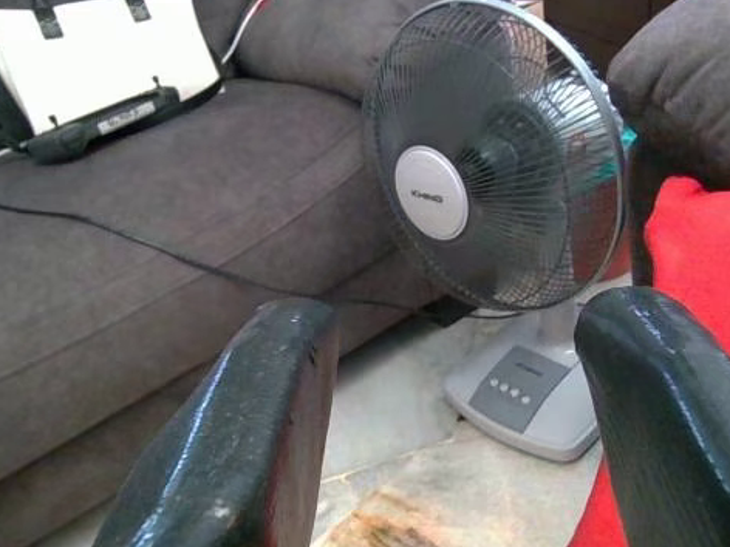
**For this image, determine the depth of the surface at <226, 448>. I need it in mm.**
about 61 mm

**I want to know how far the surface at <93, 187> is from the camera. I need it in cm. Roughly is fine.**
about 78 cm

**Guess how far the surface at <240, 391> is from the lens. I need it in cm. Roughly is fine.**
about 7 cm

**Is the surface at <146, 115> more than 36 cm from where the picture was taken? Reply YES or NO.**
YES

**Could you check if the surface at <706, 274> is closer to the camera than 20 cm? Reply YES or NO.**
NO

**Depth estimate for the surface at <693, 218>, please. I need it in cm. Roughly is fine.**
about 39 cm

